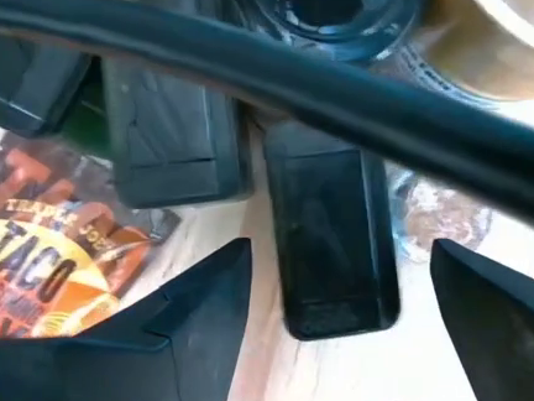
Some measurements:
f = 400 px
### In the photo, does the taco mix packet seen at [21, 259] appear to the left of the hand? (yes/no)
yes

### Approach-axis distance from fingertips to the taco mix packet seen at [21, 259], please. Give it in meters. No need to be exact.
about 0.05 meters

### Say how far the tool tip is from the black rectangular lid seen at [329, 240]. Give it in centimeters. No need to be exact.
about 1 centimeter

